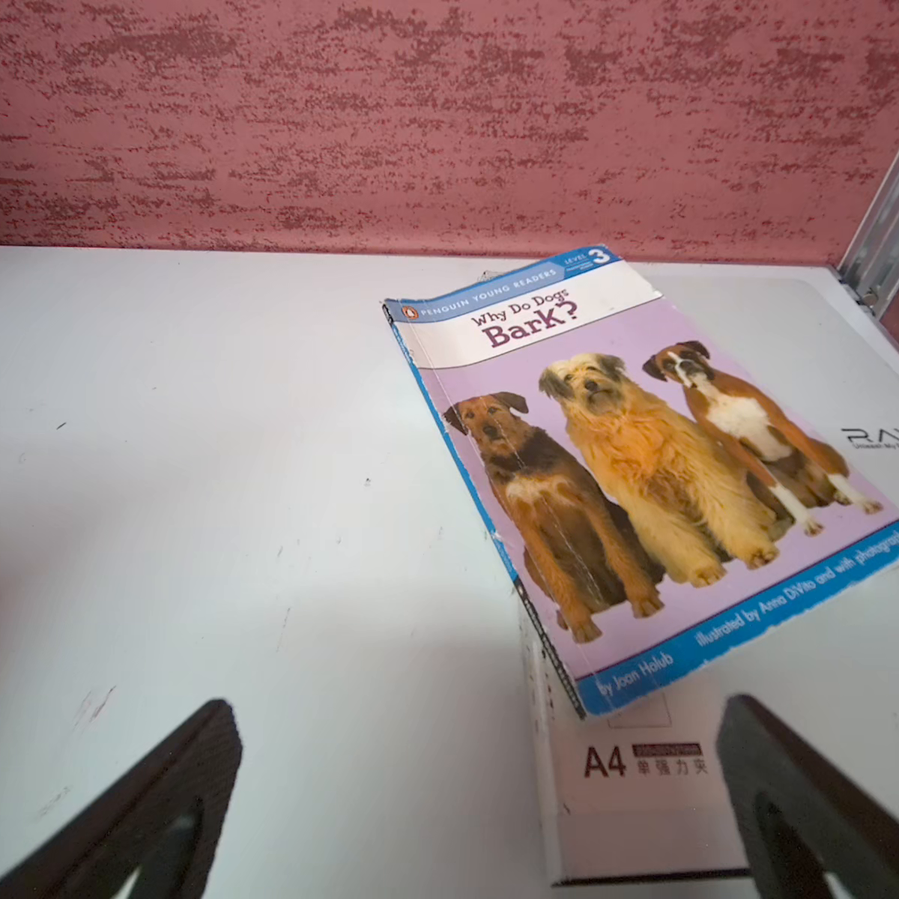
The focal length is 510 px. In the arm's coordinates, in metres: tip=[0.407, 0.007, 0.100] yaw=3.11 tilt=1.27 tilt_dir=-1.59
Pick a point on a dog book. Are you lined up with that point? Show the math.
Dog book: pixel (677, 516)
Spot straight below the gripper: (480, 838)
Offset right in the picture ≈ 0.079 m
Offset up in the picture ≈ 0.095 m
Picture right, in the arm's axes = (cos(yaw), sin(yaw)) = (cos(3.11), sin(3.11)) = (-1.000, 0.032)
Picture up, in the arm's axes = (-sin(yaw), cos(yaw)) = (-0.032, -1.000)
Move = offset right × picture right + offset up × picture up = 0.079 × (-1.000, 0.032) + 0.095 × (-0.032, -1.000) = (-0.082, -0.092) m
Target = tip + move = (0.407, 0.007) + (-0.082, -0.092) = (0.325, -0.085) m
Length of the move = √((-0.082)² + (-0.092)²) = 0.123 m
Lined up (within 0.02 m)? 0.123 ≥ 0.02, so no
